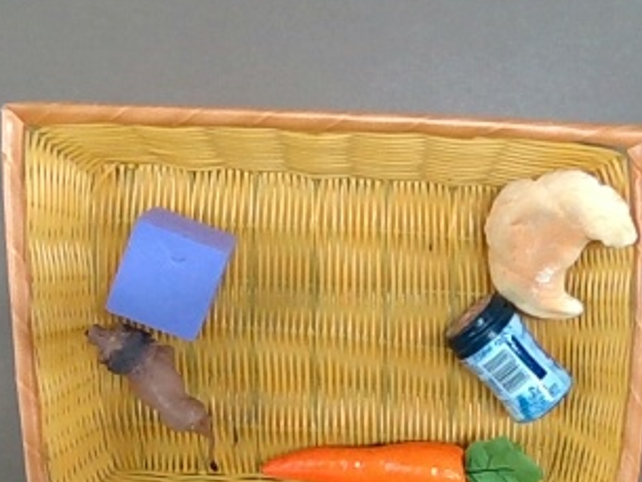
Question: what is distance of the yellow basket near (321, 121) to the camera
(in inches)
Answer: 19.4 in

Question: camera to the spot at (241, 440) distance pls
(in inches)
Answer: 22.3 in

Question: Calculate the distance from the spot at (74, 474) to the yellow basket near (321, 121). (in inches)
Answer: 11.3 in

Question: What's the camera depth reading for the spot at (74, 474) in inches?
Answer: 21.3 in

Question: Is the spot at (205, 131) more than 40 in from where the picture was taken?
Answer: Nope

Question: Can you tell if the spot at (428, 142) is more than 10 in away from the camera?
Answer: Yep

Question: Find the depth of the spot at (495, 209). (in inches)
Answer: 20.6 in

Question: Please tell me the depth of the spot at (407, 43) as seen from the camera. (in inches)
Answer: 21.7 in

